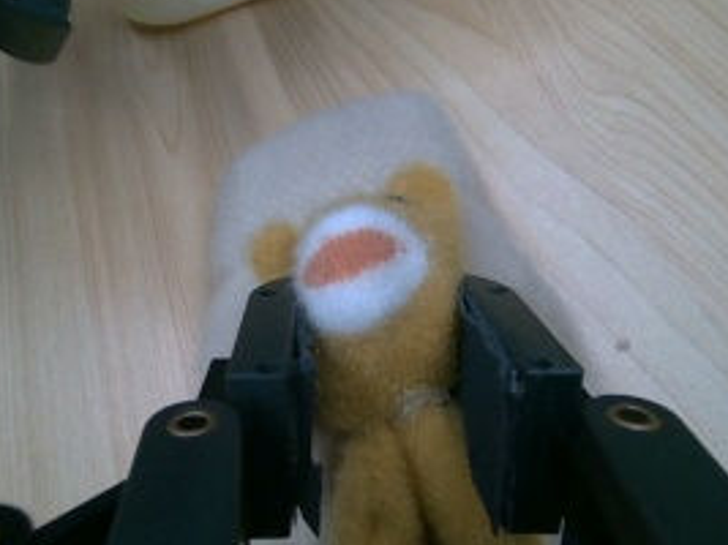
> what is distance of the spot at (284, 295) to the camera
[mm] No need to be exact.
93 mm.
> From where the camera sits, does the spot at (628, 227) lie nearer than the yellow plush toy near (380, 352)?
No.
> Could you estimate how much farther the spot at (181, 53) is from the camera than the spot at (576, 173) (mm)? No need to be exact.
53 mm.
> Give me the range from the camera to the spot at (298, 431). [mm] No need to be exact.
76 mm.
